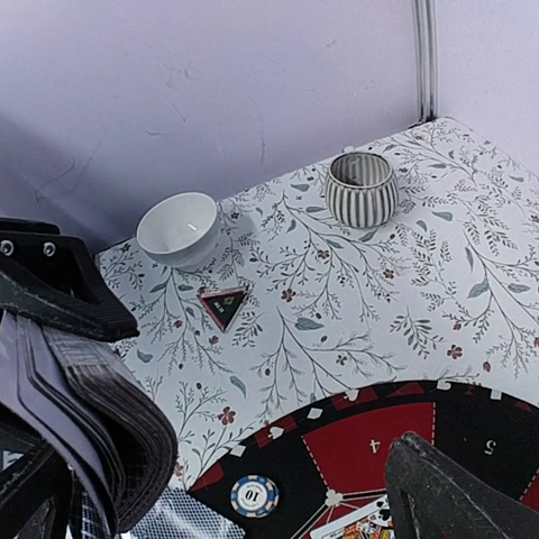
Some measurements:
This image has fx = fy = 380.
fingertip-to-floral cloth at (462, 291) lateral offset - 28cm to the right
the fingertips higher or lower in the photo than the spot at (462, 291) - lower
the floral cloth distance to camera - 38cm
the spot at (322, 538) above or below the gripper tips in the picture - below
